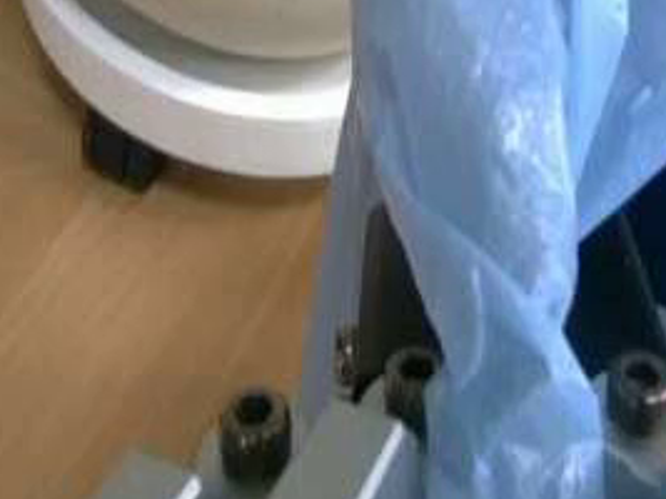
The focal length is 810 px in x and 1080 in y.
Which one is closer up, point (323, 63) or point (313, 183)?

point (323, 63)

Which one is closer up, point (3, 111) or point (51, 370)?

point (51, 370)

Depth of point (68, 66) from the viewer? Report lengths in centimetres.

54.6

